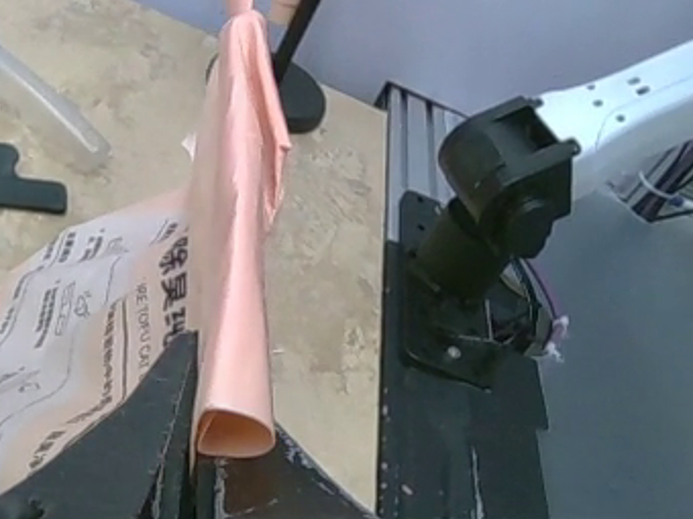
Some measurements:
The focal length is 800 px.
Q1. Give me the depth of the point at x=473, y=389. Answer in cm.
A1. 56.1 centimetres

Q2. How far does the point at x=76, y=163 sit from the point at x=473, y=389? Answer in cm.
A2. 31.9 centimetres

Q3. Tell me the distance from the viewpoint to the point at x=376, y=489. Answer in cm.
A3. 47.0 centimetres

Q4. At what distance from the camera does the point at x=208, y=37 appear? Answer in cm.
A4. 76.7 centimetres

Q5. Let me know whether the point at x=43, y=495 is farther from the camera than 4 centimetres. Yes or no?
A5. Yes

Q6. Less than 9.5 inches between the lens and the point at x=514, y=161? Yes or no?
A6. No

